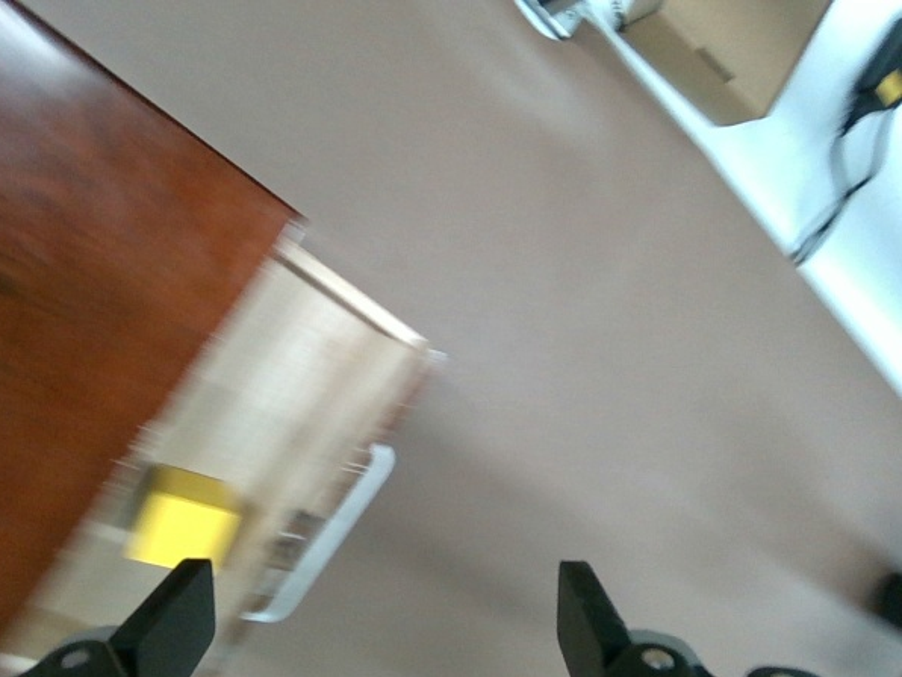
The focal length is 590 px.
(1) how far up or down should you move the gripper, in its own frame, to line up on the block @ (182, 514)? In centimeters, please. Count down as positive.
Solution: 5.6
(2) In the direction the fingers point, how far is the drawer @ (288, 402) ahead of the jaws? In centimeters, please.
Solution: 39.9
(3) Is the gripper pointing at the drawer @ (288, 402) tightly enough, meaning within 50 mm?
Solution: No.
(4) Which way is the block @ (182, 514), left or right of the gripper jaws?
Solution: left
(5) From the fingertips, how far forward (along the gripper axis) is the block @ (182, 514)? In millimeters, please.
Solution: 228
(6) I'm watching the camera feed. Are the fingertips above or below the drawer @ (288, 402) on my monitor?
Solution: Below.
